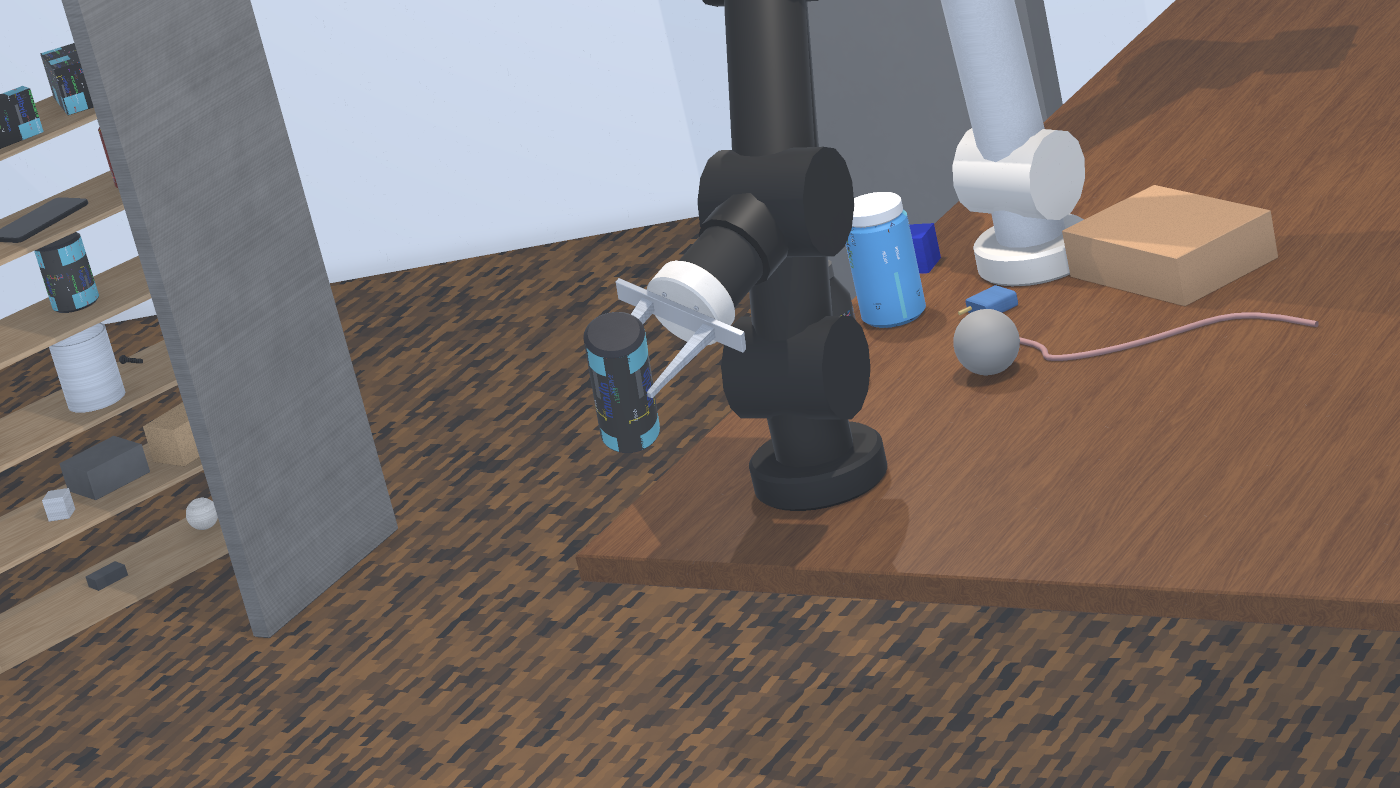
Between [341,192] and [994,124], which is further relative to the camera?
[341,192]

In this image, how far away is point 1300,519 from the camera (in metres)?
2.98

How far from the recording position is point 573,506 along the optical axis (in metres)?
5.25

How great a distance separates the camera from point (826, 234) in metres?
3.04

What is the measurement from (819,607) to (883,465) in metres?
1.53

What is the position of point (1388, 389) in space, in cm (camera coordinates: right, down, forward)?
(64.7, -0.4, 317.9)

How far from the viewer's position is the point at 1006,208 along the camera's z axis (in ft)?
11.80

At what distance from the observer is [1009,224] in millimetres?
3610

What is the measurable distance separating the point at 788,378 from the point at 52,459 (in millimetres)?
3009

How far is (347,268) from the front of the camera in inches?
253.24

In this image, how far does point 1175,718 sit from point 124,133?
168.0 centimetres

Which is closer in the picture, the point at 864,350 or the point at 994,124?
the point at 864,350

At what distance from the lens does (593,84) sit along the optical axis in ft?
20.51

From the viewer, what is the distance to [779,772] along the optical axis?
4.35 meters

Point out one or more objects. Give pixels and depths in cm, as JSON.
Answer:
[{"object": "box", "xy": [1170, 244], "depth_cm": 348.0}, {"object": "ball", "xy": [986, 342], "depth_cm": 337.1}]

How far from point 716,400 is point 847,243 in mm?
1963

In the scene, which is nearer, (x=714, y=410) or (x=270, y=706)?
(x=270, y=706)

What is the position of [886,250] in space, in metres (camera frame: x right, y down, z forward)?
(0.195, -0.150, 3.543)
